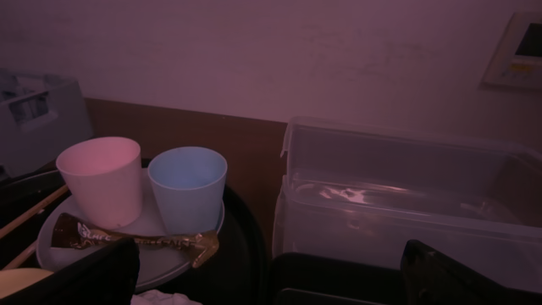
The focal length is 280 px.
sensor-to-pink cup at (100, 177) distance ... 10.0 inches
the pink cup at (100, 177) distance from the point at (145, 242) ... 3.0 inches
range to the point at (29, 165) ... 15.2 inches
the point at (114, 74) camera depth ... 24.8 inches
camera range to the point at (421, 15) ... 19.6 inches
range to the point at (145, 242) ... 10.5 inches
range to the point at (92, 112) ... 23.4 inches
